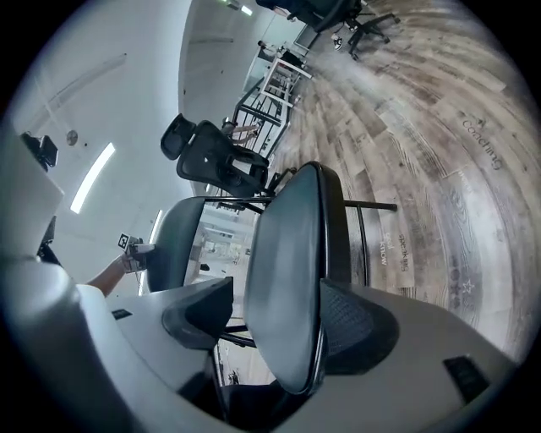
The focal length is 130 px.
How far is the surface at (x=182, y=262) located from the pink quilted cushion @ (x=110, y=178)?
I'd need a view that shows the pink quilted cushion, and this one doesn't.
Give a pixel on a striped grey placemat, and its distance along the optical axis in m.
I can't spot any striped grey placemat.
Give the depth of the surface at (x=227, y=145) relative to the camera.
The distance between the lens and the surface at (x=227, y=145) is 0.971 metres.
